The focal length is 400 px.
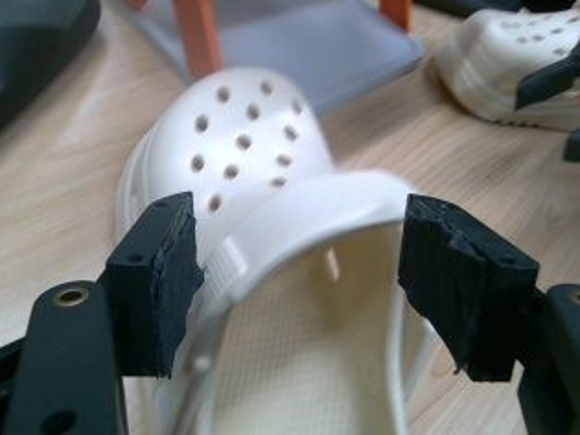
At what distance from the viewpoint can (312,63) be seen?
1.078 ft

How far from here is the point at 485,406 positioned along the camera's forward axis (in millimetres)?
225

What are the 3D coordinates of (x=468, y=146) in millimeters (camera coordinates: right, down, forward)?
(152, -61, 353)

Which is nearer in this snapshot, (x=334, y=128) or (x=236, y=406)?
(x=236, y=406)

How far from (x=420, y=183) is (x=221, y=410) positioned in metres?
0.214

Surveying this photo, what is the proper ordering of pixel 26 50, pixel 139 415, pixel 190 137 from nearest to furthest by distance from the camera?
pixel 139 415
pixel 190 137
pixel 26 50

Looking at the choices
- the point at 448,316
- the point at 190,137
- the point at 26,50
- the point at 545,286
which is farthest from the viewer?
the point at 545,286

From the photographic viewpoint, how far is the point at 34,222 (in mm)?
192

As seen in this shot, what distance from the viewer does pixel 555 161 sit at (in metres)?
0.385

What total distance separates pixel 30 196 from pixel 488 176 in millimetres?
331

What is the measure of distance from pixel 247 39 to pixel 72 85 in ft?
0.461

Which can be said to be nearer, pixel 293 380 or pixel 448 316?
pixel 448 316

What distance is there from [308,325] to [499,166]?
0.807ft

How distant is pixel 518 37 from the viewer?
0.345 m

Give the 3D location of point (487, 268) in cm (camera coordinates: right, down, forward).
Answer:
(3.6, 0.9, 7.6)

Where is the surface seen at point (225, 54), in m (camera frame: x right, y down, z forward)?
(-0.049, -0.124, 0.300)

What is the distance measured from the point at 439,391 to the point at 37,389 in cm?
21.7

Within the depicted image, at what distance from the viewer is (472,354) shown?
7.9cm

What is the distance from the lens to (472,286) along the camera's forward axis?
0.078 metres

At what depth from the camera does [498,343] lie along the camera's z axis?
78 millimetres

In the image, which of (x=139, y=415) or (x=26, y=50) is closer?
(x=139, y=415)

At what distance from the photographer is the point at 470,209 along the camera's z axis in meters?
0.310

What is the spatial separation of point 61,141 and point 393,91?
0.272 m
